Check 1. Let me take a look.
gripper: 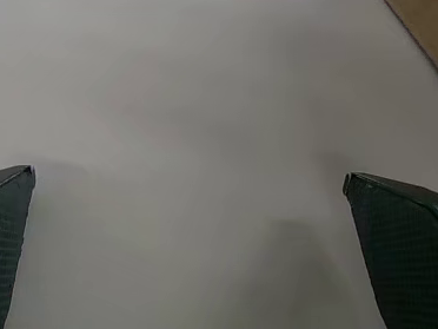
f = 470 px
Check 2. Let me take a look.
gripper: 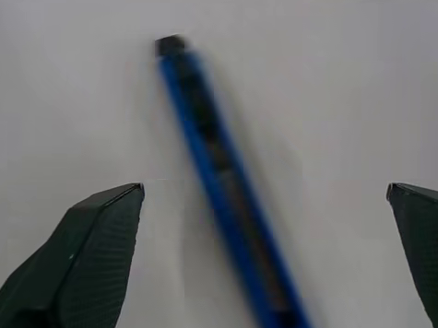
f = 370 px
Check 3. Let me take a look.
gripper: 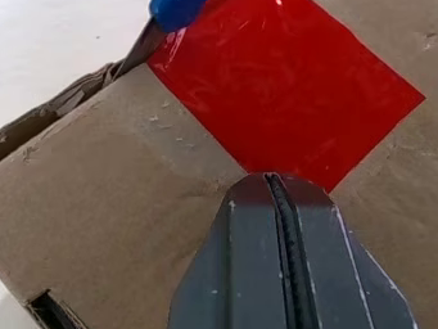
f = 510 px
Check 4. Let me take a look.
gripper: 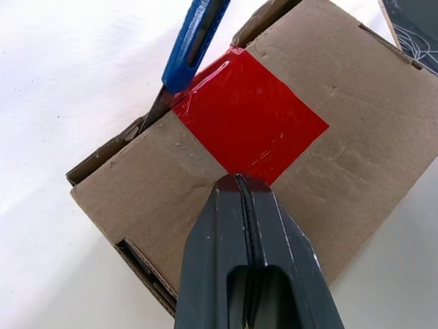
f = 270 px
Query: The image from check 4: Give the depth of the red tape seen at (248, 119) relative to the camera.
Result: 4.4 inches.
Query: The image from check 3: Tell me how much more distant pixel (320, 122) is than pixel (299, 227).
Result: 1.4 inches.
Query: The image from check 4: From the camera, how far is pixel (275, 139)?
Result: 4.3 inches.
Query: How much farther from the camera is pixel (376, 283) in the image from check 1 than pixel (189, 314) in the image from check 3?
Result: 1.1 inches.
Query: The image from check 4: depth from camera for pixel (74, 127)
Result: 6.4 inches.
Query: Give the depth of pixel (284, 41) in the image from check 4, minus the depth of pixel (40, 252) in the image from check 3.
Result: 0.9 inches.
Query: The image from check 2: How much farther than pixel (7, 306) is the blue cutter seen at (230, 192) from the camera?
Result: 2.9 inches.
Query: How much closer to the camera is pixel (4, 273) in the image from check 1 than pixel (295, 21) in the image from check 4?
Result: 1.8 inches.
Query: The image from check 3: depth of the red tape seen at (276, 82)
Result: 4.6 inches.
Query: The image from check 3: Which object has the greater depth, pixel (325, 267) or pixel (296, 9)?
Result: Pixel (296, 9).
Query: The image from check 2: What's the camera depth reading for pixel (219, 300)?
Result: 4.6 inches.
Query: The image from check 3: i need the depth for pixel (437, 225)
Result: 4.0 inches.
